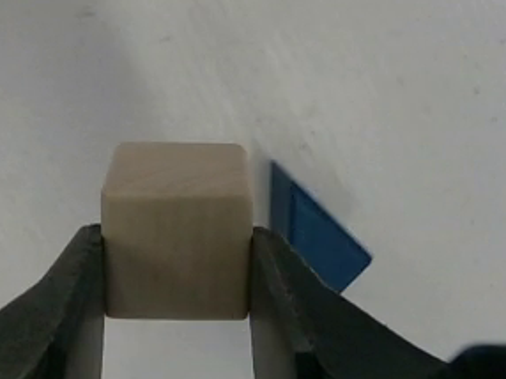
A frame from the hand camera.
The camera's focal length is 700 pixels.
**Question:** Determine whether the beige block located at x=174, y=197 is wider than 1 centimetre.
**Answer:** yes

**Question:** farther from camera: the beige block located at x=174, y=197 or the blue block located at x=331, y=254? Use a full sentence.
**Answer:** From the camera's viewpoint, the farther of the beige block located at x=174, y=197 and the blue block located at x=331, y=254 is the blue block.

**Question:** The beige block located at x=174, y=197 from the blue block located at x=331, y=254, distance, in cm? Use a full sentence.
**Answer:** From the beige block located at x=174, y=197 to the blue block located at x=331, y=254 it is 11.3 centimetres.

